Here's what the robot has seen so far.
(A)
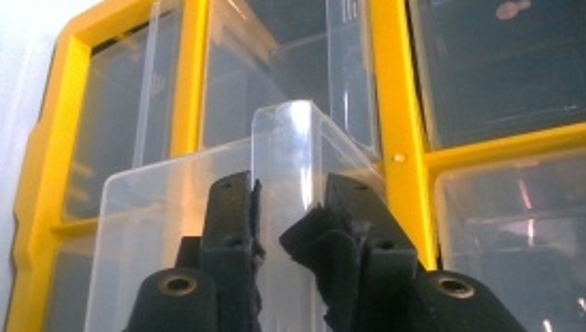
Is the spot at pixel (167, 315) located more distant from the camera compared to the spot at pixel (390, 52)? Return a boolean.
False
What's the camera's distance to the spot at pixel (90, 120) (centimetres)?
~25.9 cm.
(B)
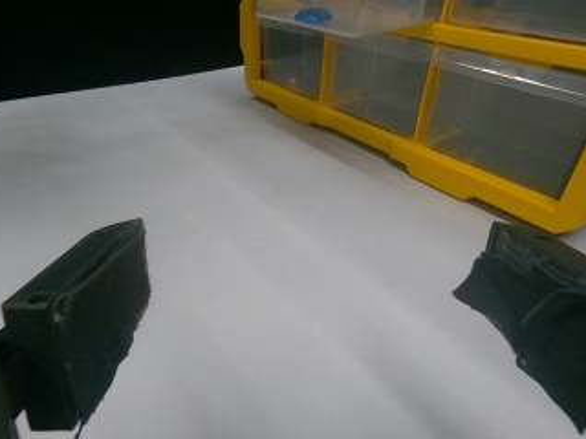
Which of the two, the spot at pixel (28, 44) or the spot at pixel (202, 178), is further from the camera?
The spot at pixel (28, 44).
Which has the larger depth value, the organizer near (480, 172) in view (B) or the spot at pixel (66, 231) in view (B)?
The organizer near (480, 172) in view (B).
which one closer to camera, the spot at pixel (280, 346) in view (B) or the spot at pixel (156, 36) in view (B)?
The spot at pixel (280, 346) in view (B).
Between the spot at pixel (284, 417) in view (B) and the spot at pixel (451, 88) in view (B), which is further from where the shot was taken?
The spot at pixel (451, 88) in view (B).
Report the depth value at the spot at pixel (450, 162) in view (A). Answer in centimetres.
~15.5 cm.
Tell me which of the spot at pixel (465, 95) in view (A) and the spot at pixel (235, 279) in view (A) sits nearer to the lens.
The spot at pixel (235, 279) in view (A).
